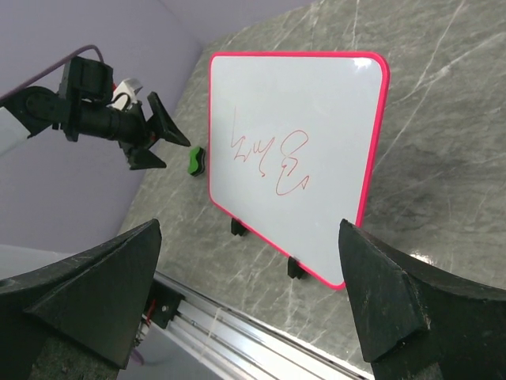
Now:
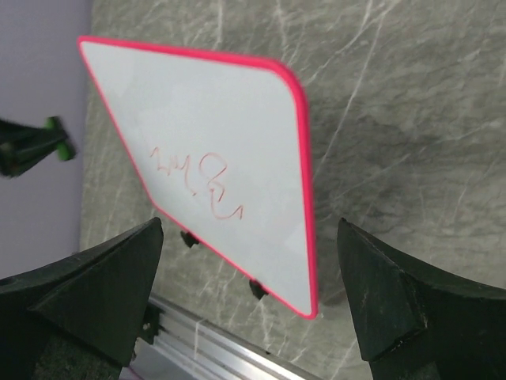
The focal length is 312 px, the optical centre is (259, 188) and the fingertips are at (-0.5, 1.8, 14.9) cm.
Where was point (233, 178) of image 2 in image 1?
[310, 150]
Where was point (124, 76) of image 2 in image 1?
[241, 79]
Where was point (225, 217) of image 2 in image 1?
[287, 192]
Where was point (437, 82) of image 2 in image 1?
[468, 125]
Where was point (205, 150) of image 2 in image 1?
[293, 128]
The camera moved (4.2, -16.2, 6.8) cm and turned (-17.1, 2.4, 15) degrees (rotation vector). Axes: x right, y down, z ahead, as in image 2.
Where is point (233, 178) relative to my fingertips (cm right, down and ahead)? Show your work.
In image 1: (310, 150)
Lens distortion: small
With the camera's turn undone = (310, 150) rotated by (17.1, -2.4, -15) degrees = (275, 39)
Parallax in y = 39 - 178 = -139 px
Pixels from centre = 39 - 188 = -149 px
Depth = (focal length * move down - pixels from centre * move ahead) / parallax = (312 * (-16.2) - (-149) * 6.8) / (-139) = (-5054.4 - (-1013.2)) / (-139) = -4041.2 / (-139) = 29.1 cm
Right of the camera = (x - centre x) * depth / focal length = (233 - 259) * 29.1 / 312 = -2.4 cm
Down from the camera = (y - centre y) * depth / focal length = (178 - 188) * 29.1 / 312 = -0.9 cm
From the fingertips = (right, down, depth) - fingertips = (-2.4, -0.9, 29.1) - (-0.5, 1.8, 14.9) = (-1.9, -2.7, 14.2) cm
Would the fingertips close on that exact spot? no
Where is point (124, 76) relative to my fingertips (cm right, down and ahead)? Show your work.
In image 1: (241, 79)
Lens distortion: small
With the camera's turn undone = (241, 79) rotated by (17.1, -2.4, -15) degrees = (178, -29)
Parallax in y = -29 - 76 = -105 px
Pixels from centre = -29 - 188 = -217 px
Depth = (focal length * move down - pixels from centre * move ahead) / parallax = (312 * (-16.2) - (-217) * 6.8) / (-105) = (-5054.4 - (-1475.6)) / (-105) = -3578.8 / (-105) = 34.1 cm
Right of the camera ~ -14.9 cm
Down from the camera ~ -12.4 cm
From the fingertips = (right, down, depth) - fingertips = (-14.9, -12.4, 34.1) - (-0.5, 1.8, 14.9) = (-14.4, -14.2, 19.2) cm
Would the fingertips close on that exact spot? no
